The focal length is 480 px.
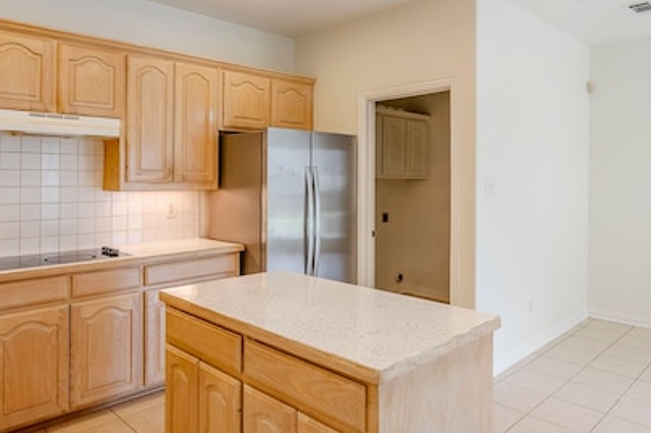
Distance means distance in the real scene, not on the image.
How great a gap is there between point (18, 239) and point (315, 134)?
80.5 inches

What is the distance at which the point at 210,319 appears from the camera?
183cm

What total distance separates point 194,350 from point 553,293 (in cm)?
341

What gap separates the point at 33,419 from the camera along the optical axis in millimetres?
2770

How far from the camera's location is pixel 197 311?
6.20 feet

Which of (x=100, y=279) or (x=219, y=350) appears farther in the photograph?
(x=100, y=279)

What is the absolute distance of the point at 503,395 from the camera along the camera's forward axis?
3145mm

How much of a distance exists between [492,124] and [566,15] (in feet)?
4.28

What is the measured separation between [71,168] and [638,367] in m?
4.30

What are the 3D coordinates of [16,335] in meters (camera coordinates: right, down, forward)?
(-1.61, 0.62, 2.70)

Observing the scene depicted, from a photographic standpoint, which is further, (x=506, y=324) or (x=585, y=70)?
(x=585, y=70)

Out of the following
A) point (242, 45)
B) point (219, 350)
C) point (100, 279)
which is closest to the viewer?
point (219, 350)

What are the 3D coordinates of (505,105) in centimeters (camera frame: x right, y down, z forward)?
(134, -83, 346)

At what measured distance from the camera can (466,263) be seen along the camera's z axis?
3.29m

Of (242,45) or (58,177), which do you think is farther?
(242,45)

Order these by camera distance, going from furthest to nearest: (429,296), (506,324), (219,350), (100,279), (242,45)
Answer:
1. (429,296)
2. (242,45)
3. (506,324)
4. (100,279)
5. (219,350)

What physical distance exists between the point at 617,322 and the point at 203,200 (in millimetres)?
4068

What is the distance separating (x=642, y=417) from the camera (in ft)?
9.23

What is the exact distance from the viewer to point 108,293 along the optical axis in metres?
3.01

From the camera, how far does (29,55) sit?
9.33 ft

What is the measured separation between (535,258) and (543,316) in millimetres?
549

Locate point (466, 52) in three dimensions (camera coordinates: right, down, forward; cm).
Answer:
(97, -113, 320)

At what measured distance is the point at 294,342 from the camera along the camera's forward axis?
4.82 feet
